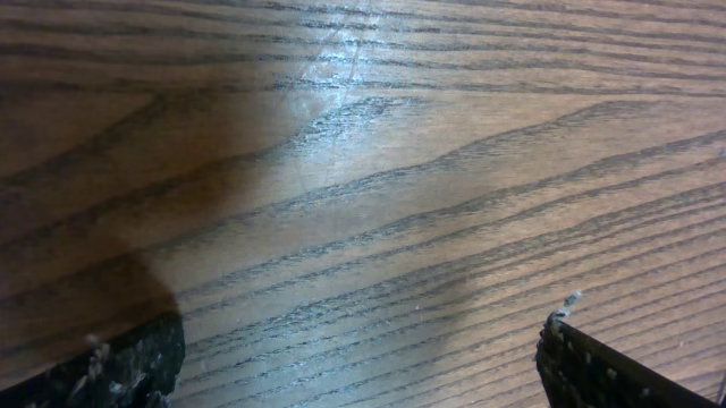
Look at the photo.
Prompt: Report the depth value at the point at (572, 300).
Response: 13.9 cm

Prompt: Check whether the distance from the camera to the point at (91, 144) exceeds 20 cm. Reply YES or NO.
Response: NO

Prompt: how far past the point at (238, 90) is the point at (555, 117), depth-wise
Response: 2.8 cm

